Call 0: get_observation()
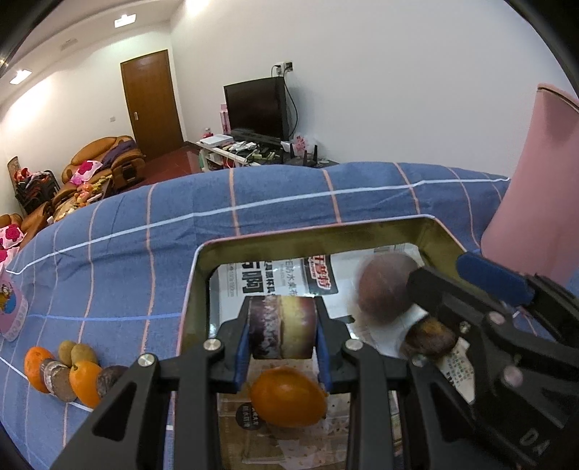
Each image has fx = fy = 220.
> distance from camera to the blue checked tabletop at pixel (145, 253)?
18 centimeters
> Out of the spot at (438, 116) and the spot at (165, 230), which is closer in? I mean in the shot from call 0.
the spot at (165, 230)
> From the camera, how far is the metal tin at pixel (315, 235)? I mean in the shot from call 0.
17 centimeters
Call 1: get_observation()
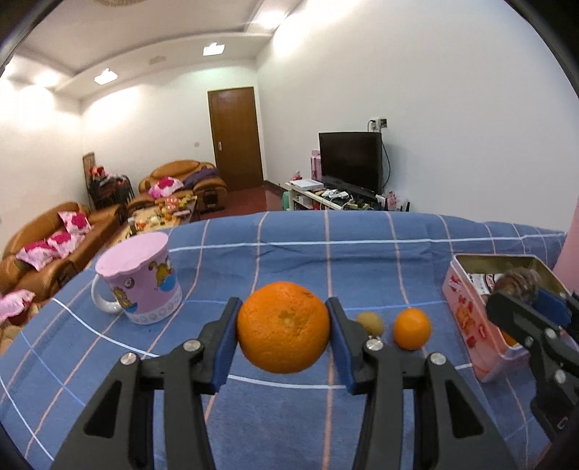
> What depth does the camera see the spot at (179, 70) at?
281 centimeters
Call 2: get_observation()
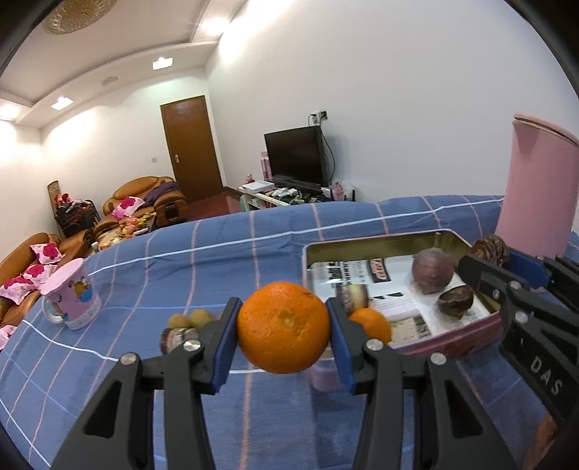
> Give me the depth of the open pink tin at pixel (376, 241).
25 centimeters
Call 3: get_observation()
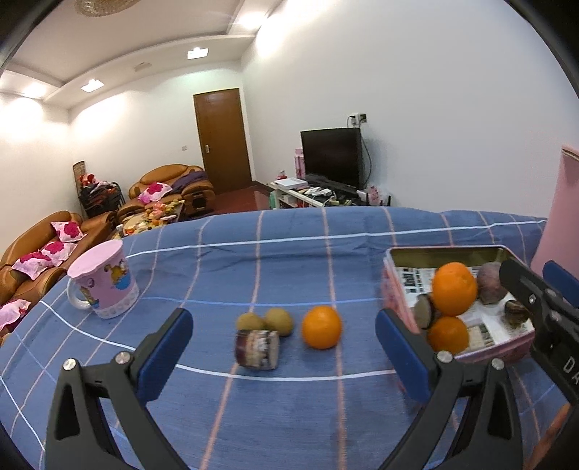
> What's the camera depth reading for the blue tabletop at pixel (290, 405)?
14 centimeters
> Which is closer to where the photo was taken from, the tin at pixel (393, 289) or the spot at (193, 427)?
the spot at (193, 427)
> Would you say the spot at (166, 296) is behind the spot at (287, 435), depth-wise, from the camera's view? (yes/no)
yes
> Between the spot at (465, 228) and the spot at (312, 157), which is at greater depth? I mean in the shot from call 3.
the spot at (312, 157)
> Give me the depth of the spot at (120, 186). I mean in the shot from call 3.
322 centimeters
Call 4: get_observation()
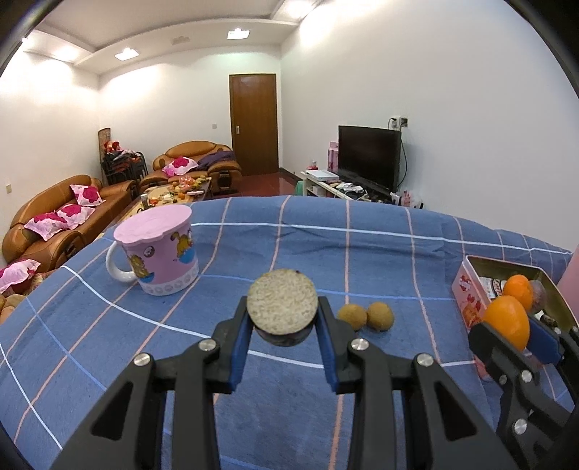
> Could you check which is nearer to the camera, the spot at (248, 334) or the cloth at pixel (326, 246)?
the spot at (248, 334)
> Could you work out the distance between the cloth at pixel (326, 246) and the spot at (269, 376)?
18 centimeters
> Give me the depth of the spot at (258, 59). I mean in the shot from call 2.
174 centimeters
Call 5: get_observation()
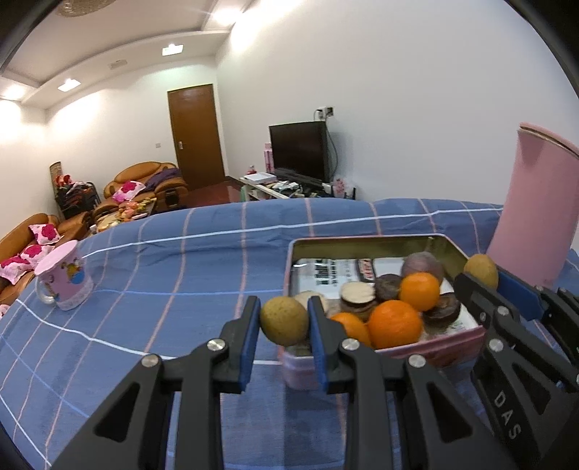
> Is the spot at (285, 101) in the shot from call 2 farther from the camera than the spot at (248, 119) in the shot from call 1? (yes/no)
no
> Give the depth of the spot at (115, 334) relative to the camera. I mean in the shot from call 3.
20 centimeters
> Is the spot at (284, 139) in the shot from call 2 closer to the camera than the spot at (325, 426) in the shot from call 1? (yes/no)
no
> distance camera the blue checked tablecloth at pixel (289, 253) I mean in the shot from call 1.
28 centimeters
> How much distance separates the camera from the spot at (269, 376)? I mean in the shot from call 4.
15 centimeters
